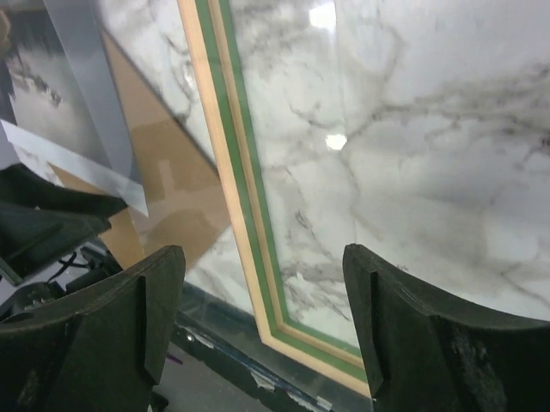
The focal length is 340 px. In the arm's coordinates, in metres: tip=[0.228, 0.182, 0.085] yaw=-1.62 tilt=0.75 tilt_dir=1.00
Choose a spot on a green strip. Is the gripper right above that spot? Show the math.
Green strip: pixel (207, 27)
Going straight down, the gripper lands at: (343, 193)
Gap right in the picture ≈ -0.087 m
Gap up in the picture ≈ 0.086 m
Picture right, in the arm's axes = (cos(yaw), sin(yaw)) = (cos(-1.62), sin(-1.62)) = (-0.049, -0.999)
Picture up, in the arm's axes = (-sin(yaw), cos(yaw)) = (0.999, -0.049)
Move = gap right × picture right + gap up × picture up = -0.087 × (-0.049, -0.999) + 0.086 × (0.999, -0.049) = (0.090, 0.083) m
New position = tip + move = (0.228, 0.182) + (0.090, 0.083) = (0.318, 0.265) m
Length of the move = √(0.090² + 0.083²) = 0.122 m
Lined up (within 0.02 m)? 0.122 ≥ 0.02, so no
